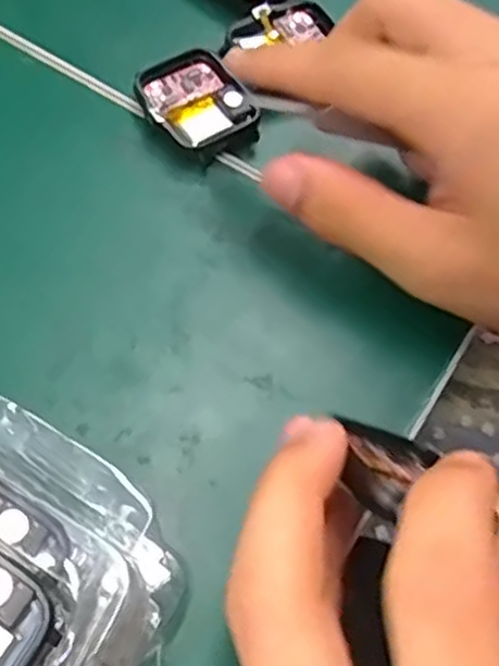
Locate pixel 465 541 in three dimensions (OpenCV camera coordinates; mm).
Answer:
(40, 39, 150)

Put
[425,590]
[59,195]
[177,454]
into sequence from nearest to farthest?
[425,590] < [177,454] < [59,195]

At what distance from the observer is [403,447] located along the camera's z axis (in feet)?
0.72

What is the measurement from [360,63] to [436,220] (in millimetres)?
52

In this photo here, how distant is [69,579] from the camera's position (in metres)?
0.17

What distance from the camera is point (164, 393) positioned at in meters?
0.24

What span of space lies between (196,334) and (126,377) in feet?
0.09

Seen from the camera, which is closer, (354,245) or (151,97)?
(354,245)

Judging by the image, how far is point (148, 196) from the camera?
0.27m

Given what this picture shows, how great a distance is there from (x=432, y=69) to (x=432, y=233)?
0.05 meters

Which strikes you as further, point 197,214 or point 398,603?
point 197,214

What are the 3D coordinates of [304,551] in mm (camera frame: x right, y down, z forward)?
(11, 46, 161)

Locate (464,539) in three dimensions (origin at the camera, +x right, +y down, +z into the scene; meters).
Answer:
(0.040, 0.039, 0.150)

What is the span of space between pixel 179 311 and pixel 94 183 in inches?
2.40

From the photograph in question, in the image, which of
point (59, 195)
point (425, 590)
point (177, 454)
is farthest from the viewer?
point (59, 195)

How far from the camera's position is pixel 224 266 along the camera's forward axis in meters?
0.26

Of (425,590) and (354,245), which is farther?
(354,245)

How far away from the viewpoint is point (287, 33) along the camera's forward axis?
0.992 ft

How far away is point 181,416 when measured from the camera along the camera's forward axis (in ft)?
0.79

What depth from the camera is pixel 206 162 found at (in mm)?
276

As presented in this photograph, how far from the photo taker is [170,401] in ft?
0.79

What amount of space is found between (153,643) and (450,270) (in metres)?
0.13

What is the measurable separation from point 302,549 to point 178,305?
0.11 metres
